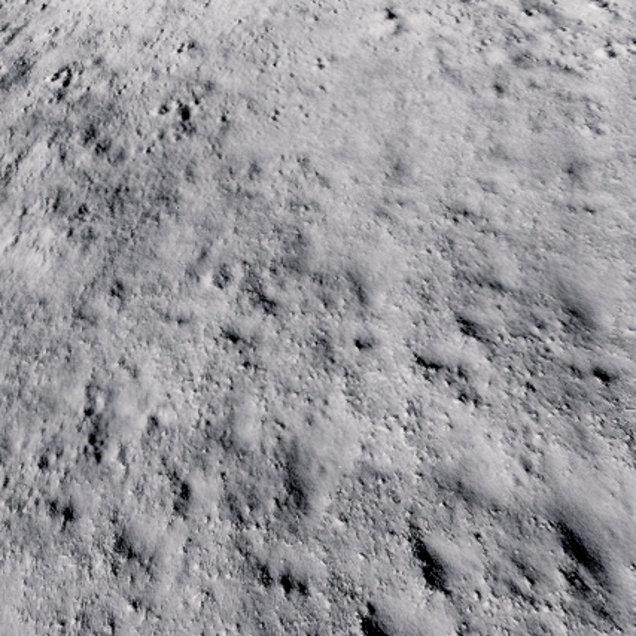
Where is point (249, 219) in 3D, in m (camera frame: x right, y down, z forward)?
(-1.73, -2.56, 12.20)

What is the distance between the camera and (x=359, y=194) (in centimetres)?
1184

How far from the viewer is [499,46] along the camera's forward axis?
46.6ft

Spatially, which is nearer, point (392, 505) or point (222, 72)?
point (392, 505)

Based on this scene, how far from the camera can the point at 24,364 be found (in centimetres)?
1098

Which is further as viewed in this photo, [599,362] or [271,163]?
[271,163]

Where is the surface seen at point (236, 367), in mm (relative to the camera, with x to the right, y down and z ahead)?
(-1592, 941, 9520)

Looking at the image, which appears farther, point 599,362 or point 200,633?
point 599,362

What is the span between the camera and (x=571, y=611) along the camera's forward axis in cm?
594

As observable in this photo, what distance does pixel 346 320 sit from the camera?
9609 millimetres

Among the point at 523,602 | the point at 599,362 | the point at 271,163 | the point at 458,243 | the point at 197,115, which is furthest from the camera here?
the point at 197,115

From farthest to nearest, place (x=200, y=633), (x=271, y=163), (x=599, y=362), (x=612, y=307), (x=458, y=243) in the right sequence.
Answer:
(x=271, y=163) > (x=458, y=243) > (x=612, y=307) > (x=599, y=362) > (x=200, y=633)

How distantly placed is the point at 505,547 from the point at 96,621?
5.93 meters

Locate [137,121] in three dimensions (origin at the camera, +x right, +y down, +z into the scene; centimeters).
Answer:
(-622, -687, 1645)

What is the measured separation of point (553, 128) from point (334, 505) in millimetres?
10461

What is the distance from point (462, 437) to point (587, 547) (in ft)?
6.98

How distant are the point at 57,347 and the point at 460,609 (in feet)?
31.5

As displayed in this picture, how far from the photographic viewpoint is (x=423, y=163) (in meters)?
12.0

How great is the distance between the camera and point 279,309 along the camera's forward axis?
10.2 meters

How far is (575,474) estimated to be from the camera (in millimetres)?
6895

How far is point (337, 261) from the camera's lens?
35.0 ft

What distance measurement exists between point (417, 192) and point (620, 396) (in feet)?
20.7

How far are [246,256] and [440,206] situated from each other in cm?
473
